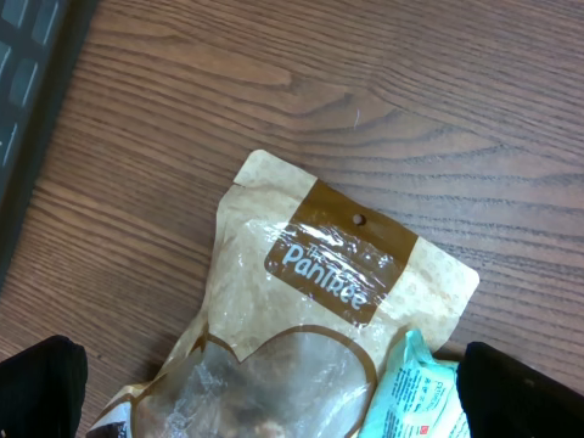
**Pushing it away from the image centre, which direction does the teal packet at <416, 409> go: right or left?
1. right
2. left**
1.

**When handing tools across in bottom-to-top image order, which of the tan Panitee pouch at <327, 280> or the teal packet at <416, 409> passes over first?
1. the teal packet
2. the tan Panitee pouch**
1.

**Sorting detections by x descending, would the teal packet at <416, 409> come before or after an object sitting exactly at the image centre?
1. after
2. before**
2.

